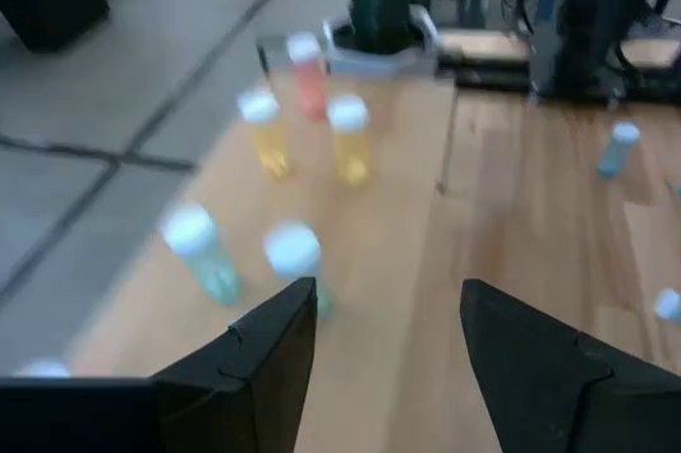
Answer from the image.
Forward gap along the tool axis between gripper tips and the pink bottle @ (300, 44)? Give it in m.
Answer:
0.275m from the fingertips.
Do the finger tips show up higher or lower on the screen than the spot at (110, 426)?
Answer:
In the shot, the finger tips appear higher than the spot at (110, 426).
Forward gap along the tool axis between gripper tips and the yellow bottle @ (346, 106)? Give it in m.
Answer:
0.196m from the fingertips.
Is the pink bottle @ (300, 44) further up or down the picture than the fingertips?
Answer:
The pink bottle @ (300, 44) is further up in the picture.
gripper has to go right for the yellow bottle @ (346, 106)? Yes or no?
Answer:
no
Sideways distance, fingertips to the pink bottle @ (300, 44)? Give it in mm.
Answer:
Maybe 59mm to the left.
